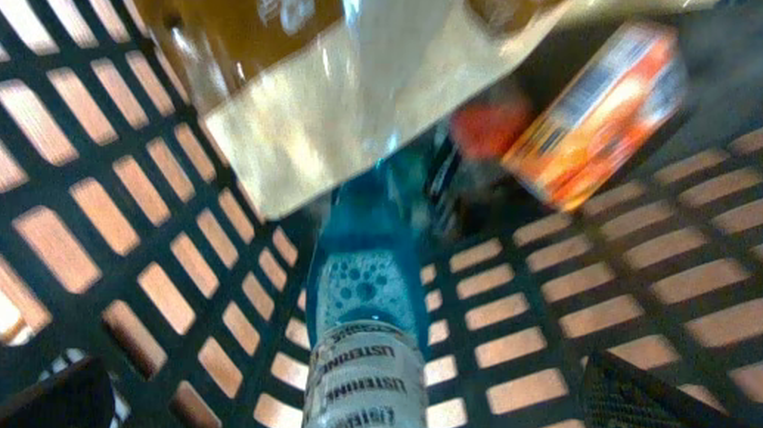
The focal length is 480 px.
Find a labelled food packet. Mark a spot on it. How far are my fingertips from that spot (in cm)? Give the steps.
Where the fingertips would meet: pixel (345, 381), depth ~ 9.5 cm
Labelled food packet: pixel (622, 98), depth ~ 21.0 cm
Ahead = object depth - fingertip depth = 21.0 - 9.5 = 11.5 cm
Right of the fingertips ~ 12.1 cm
Down from the fingertips ~ -8.4 cm
Distance = sqrt(ahead**2 + right**2 + down**2) = sqrt(11.5**2 + 12.1**2 + (-8.4)**2) = 18.7 cm
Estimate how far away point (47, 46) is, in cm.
16.5
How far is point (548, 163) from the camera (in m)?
0.22
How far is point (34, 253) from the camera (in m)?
0.14
